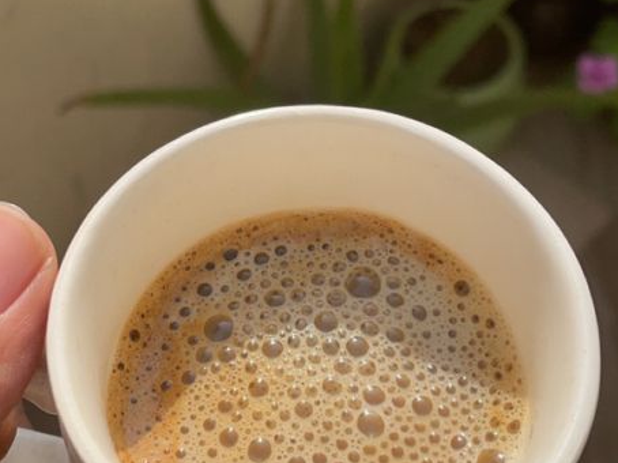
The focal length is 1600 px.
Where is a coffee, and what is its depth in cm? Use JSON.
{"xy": [319, 388], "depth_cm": 27.4}
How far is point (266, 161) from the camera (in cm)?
27.6
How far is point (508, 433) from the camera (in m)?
0.266
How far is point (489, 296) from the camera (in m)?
0.275
